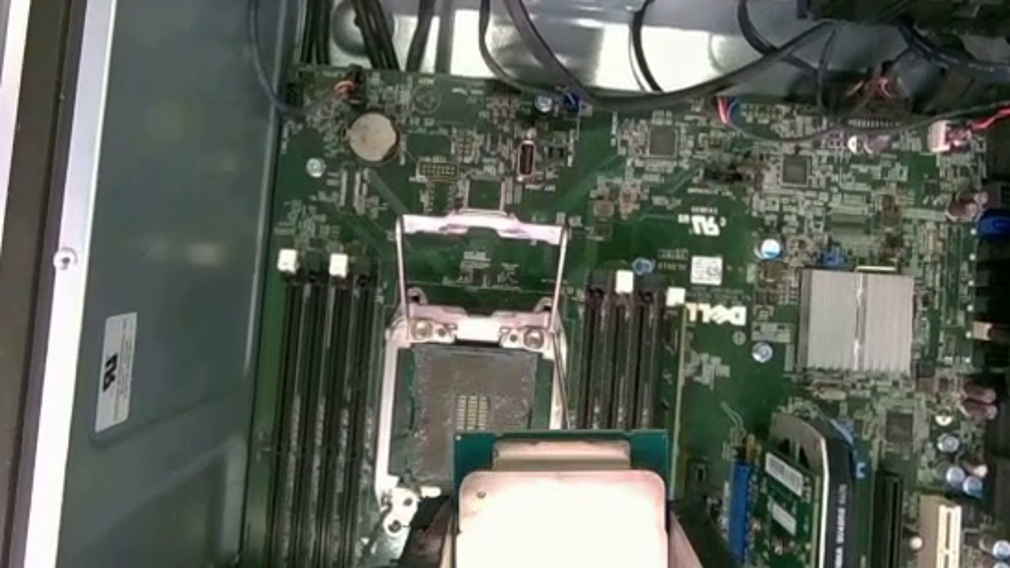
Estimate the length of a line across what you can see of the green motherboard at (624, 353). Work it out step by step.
True size ~ 30.1 cm
Edges: (261, 331), (966, 374)
Size in pixels = sqrt((966 - 261)**2 + (374 - 331)**2) = 706 px
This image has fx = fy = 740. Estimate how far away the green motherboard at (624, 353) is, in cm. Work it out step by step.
Distance from the camera = focal length * true size / size in pixels = 740 * 30.1 / 706 = 31.5 cm
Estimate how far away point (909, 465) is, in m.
0.310
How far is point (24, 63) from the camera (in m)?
0.159
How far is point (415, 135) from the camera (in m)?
0.314
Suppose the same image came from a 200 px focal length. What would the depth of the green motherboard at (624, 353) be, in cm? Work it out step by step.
Distance from the camera = focal length * true size / size in pixels = 200 * 30.1 / 706 = 8.5 cm
